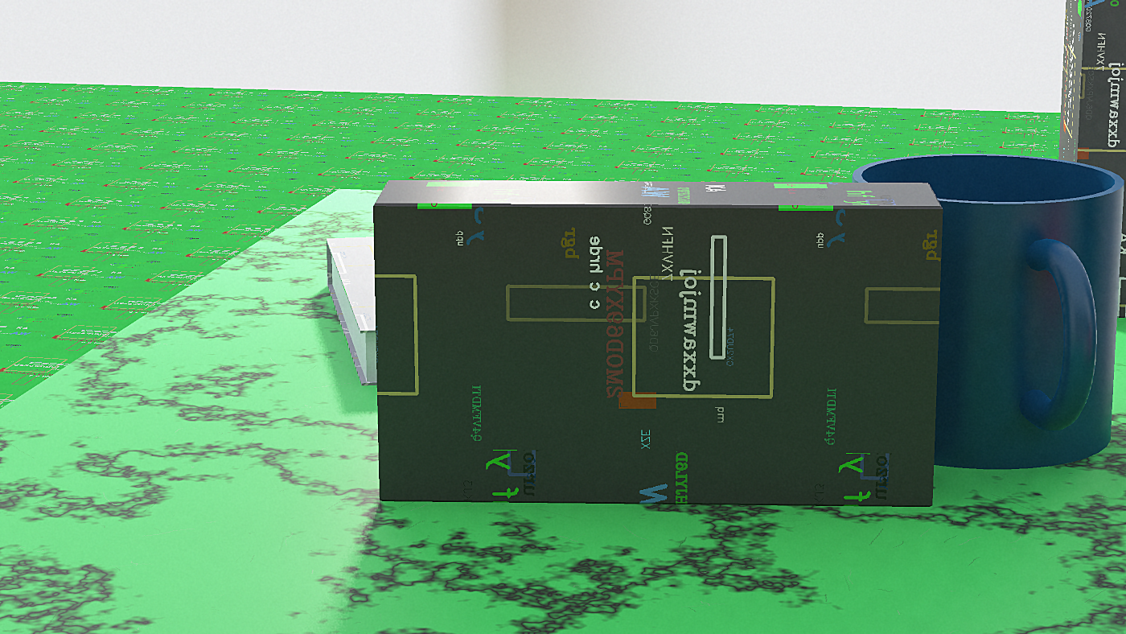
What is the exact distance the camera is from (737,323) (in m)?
0.750

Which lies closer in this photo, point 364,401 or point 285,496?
point 285,496

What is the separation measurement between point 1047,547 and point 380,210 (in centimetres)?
22.4

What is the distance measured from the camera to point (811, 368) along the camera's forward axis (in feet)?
2.469

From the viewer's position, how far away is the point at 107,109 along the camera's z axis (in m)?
5.442

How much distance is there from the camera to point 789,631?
0.660 m

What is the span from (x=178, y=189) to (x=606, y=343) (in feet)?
12.686

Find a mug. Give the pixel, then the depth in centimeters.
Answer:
(1021,305), 78.7 centimeters

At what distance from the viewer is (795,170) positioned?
4.706 meters

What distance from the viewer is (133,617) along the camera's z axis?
26.46 inches

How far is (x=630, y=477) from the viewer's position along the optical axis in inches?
30.05

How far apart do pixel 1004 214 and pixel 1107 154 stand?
0.218 m

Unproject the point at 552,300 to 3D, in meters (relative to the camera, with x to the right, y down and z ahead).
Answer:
(-0.003, -0.005, 0.751)

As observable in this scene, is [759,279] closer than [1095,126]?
Yes

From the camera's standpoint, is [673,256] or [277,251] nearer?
[673,256]

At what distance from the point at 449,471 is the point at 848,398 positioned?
0.126 meters

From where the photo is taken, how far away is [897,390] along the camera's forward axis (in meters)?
0.753

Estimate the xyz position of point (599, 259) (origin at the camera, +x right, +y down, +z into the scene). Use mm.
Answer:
(11, -18, 747)
